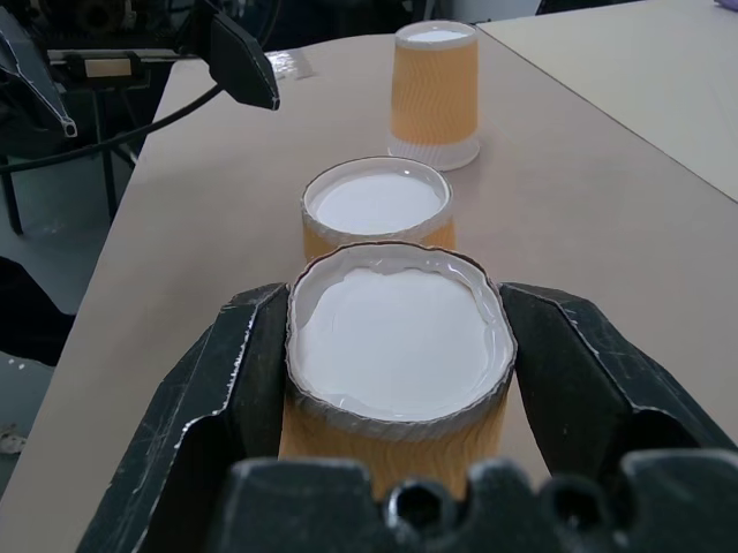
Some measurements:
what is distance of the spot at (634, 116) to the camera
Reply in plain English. I'd say 0.396 m.
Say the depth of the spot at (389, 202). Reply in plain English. Estimated at 0.173 m.
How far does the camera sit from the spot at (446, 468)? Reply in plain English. Close to 0.085 m.
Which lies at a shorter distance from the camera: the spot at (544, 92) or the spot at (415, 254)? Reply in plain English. Going with the spot at (415, 254).
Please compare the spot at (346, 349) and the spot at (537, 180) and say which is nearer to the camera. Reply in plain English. Should be the spot at (346, 349).
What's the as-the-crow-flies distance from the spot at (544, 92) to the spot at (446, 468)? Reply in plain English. That's roughly 0.459 m.
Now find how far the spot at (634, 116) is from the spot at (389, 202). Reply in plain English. About 0.340 m.
